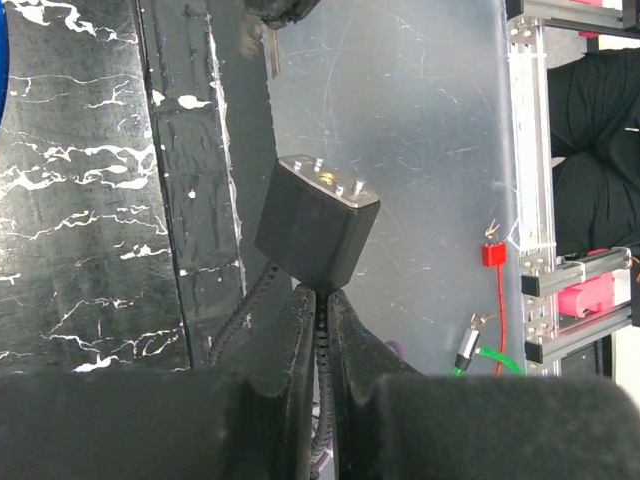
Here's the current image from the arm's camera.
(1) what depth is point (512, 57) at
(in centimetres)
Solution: 63.4 centimeters or so.
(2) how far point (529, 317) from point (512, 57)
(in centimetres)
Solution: About 40.0 centimeters apart.
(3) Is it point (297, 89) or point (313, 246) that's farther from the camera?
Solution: The farther one is point (297, 89).
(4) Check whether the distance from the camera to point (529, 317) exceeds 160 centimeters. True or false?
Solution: False.
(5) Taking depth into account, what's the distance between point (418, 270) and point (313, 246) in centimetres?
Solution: 46.3 centimeters or so.
